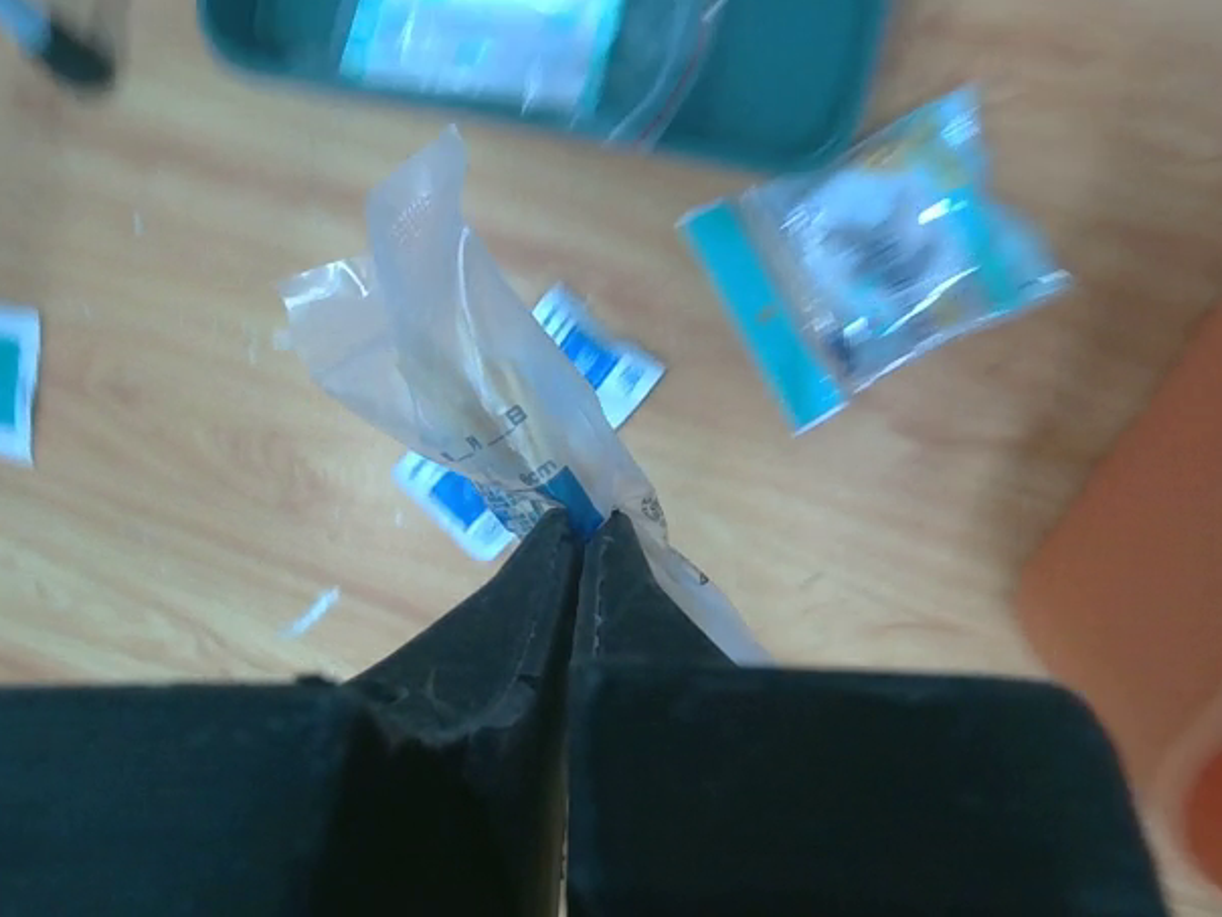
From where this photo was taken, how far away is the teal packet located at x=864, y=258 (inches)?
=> Looks like 10.8 inches.
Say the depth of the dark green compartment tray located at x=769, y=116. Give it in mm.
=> 282 millimeters from the camera.
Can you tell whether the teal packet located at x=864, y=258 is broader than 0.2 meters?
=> No.
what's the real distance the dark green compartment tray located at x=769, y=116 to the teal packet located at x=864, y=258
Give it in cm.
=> Around 5.6 centimeters.
